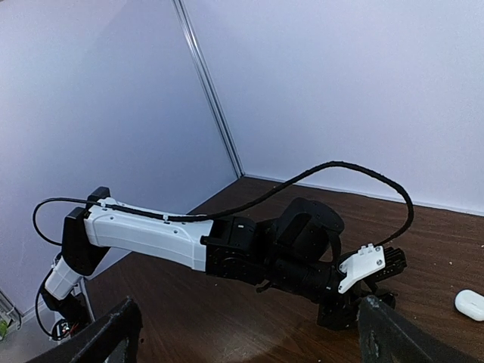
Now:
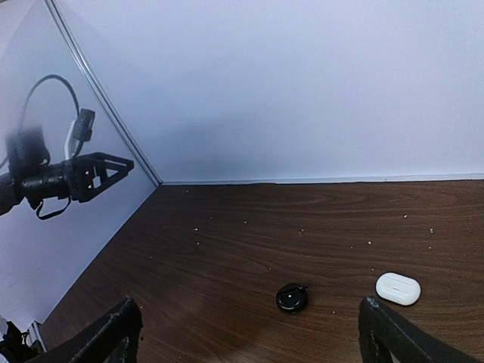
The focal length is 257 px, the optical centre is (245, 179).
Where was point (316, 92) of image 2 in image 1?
[425, 118]
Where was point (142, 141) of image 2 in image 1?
[237, 130]
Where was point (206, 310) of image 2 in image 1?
[290, 298]
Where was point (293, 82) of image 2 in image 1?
[407, 105]
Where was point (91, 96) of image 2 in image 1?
[196, 75]
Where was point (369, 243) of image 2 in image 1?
[450, 263]
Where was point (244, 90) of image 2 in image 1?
[359, 102]
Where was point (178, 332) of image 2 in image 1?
[256, 315]
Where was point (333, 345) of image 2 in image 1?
hidden
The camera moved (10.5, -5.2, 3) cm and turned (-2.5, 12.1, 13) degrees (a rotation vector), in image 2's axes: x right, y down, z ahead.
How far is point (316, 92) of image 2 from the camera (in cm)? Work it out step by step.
In image 1: (425, 118)
Lens distortion: too large to triangulate
Depth by eye ≈ 47.8 cm
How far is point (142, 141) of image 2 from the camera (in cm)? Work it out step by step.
In image 1: (237, 130)
Lens distortion: too large to triangulate
Depth by eye ≈ 88.4 cm
